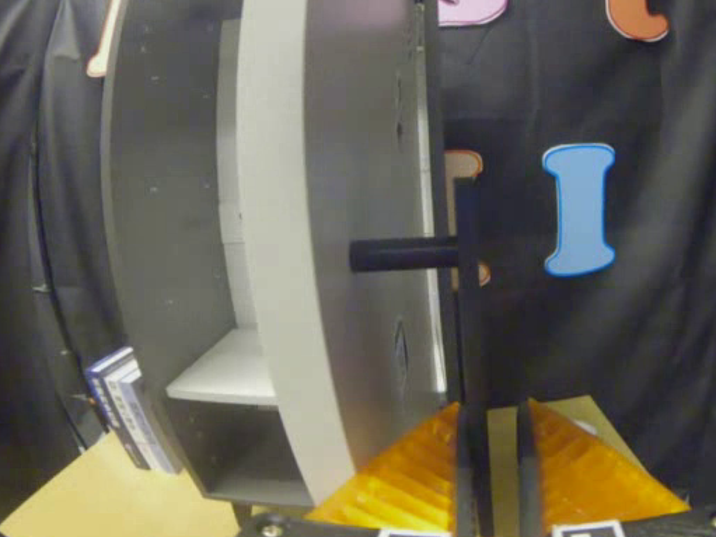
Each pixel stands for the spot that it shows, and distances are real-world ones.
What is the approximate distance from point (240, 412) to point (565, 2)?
3.575ft

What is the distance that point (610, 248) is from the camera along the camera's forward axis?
836 mm

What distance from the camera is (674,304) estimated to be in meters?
0.844

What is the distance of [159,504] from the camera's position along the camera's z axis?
70.4cm

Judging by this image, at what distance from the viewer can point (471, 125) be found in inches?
31.01

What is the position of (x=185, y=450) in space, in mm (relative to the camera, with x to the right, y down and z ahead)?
(-257, 286, 563)

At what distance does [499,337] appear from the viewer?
914 millimetres

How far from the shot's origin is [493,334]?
0.913 m

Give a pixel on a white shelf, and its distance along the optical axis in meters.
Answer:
(229,368), 0.619 meters

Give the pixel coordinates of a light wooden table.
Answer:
(102, 533)

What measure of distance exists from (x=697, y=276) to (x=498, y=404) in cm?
57.0

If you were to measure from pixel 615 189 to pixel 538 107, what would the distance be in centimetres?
25.2

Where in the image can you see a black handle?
[471, 323]

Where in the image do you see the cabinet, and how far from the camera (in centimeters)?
[164, 196], 59.0 centimeters

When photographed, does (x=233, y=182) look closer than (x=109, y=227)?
No

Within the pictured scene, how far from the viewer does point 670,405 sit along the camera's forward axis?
92.0 cm

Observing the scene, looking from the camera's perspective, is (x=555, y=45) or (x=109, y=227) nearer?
(x=109, y=227)

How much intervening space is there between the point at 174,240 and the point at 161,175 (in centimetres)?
10.2

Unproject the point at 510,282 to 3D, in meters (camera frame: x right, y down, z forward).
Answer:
(0.299, 0.035, 0.874)

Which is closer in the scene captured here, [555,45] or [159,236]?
[159,236]

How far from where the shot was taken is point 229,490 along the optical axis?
1.993 ft
